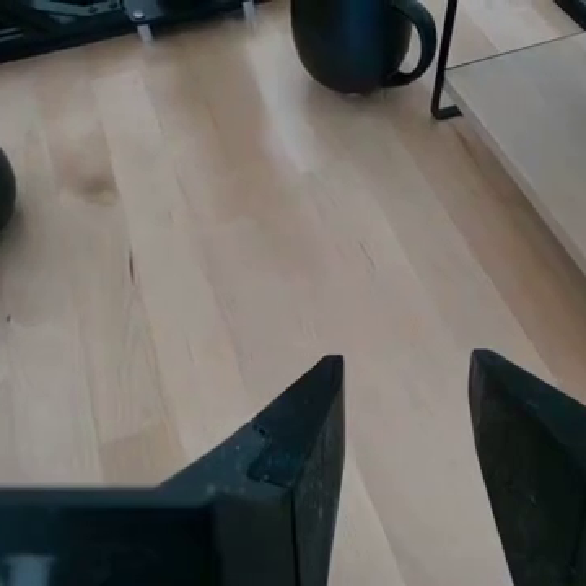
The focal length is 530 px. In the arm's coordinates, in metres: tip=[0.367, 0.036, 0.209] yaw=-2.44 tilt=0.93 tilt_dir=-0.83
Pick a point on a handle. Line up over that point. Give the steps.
Handle: at (409, 78)
Going straight down, the gripper lands at: (396, 540)
Gap right in the picture ≈ 0.022 m
Gap up in the picture ≈ 0.361 m
Picture right, in the arm's axes = (cos(yaw), sin(yaw)) = (cos(-2.44), sin(-2.44)) = (-0.764, -0.645)
Picture up, in the arm's axes = (-sin(yaw), cos(yaw)) = (0.645, -0.764)
Move = gap right × picture right + gap up × picture up = 0.022 × (-0.764, -0.645) + 0.361 × (0.645, -0.764) = (0.216, -0.290) m
Goal = tip + move = (0.367, 0.036) + (0.216, -0.290) = (0.583, -0.254) m
Distance to move = √(0.216² + (-0.290)²) = 0.362 m
Lined up already (within 0.02 m)? 0.362 ≥ 0.02, so no
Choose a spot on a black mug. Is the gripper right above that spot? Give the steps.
Black mug: at (350, 33)
Going straight down, the gripper lands at: (396, 540)
Gap right in the picture ≈ -0.026 m
Gap up in the picture ≈ 0.355 m
Picture right, in the arm's axes = (cos(yaw), sin(yaw)) = (cos(-2.44), sin(-2.44)) = (-0.764, -0.645)
Picture up, in the arm's axes = (-sin(yaw), cos(yaw)) = (0.645, -0.764)
Move = gap right × picture right + gap up × picture up = -0.026 × (-0.764, -0.645) + 0.355 × (0.645, -0.764) = (0.249, -0.254) m
Goal = tip + move = (0.367, 0.036) + (0.249, -0.254) = (0.616, -0.218) m
Distance to move = √(0.249² + (-0.254)²) = 0.356 m
Lined up (within 0.02 m)? 0.356 ≥ 0.02, so no
